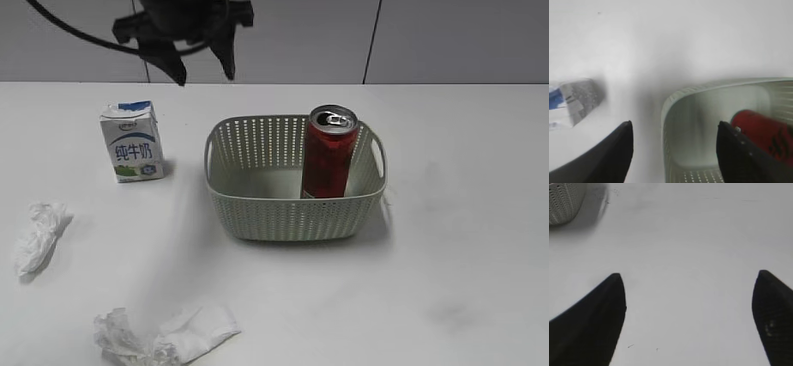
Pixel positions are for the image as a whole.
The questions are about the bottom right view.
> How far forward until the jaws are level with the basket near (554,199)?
24 cm
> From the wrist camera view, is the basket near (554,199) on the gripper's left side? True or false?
true
